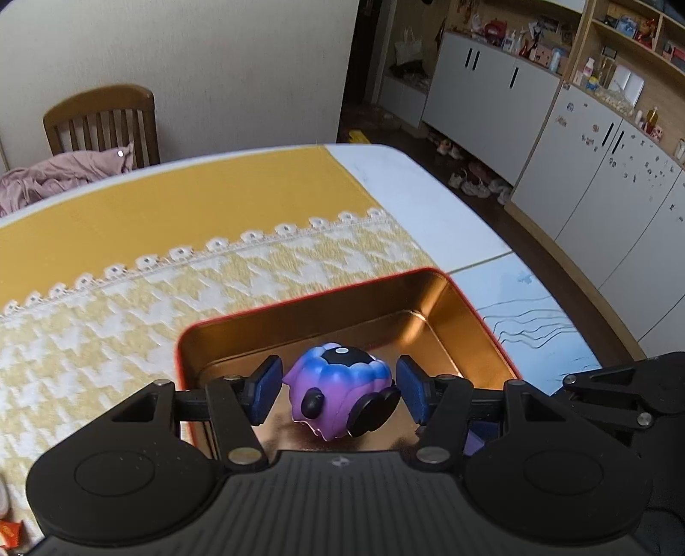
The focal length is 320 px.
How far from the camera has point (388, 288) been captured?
21.7cm

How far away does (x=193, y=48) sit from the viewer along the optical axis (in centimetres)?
70.5

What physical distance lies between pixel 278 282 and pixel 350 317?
0.257ft

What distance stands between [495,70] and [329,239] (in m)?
2.04

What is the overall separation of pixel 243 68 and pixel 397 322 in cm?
101.0

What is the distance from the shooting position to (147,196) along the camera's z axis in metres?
0.32

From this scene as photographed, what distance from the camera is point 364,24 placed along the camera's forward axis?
6.870 ft

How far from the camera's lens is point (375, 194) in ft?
1.25

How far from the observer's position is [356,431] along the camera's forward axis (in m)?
0.12

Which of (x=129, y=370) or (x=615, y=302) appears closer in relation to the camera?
(x=129, y=370)

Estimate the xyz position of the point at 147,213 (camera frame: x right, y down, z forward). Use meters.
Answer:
(-0.212, -0.080, 0.303)

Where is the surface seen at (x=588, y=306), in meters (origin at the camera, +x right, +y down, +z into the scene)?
(1.407, 0.117, 1.415)

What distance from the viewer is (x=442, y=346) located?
24.2cm

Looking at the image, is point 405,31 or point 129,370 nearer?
point 129,370

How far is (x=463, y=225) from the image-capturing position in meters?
0.38

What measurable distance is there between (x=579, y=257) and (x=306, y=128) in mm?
1601

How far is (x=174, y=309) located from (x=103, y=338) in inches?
2.72

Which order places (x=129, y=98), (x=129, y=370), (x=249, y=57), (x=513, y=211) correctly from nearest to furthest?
(x=129, y=370) → (x=129, y=98) → (x=249, y=57) → (x=513, y=211)

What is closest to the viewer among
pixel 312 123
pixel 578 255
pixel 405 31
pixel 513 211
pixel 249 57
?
pixel 249 57

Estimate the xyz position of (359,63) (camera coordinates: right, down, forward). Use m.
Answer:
(0.182, -2.013, 2.394)

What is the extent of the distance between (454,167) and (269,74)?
161.4 centimetres

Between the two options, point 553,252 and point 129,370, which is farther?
point 553,252

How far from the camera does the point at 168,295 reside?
245 millimetres
